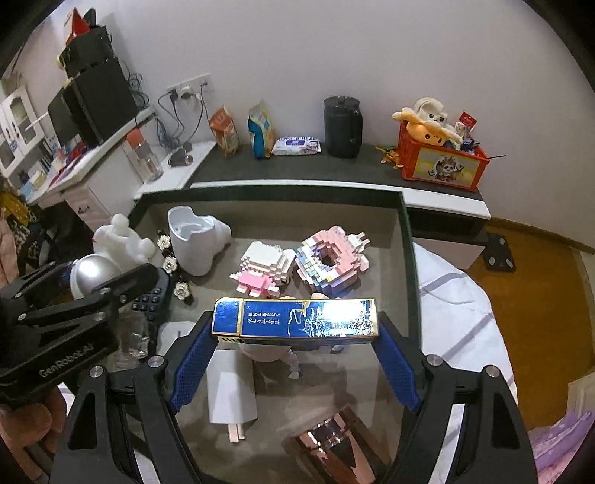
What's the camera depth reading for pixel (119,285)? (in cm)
~10.6cm
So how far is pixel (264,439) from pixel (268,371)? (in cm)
~5.6cm
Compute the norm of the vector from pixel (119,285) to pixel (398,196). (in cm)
~21.4cm
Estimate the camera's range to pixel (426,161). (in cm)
~64.0cm
